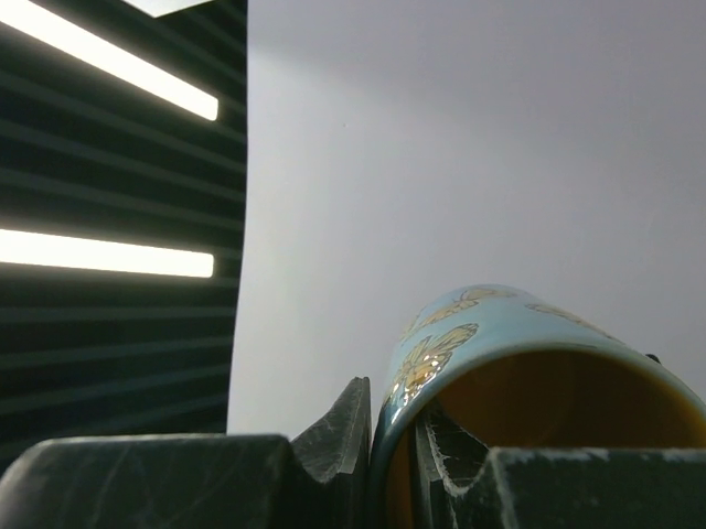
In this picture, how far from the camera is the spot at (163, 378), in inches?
Roughly 75.3 in.
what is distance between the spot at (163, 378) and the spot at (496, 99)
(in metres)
Roughly 1.670 m.
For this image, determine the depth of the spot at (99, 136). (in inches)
Roughly 65.7 in.
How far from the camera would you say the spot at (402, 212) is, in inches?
Roughly 32.2 in.
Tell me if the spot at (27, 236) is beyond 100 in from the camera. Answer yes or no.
No.
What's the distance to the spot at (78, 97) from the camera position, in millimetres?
Roughly 1615 mm.
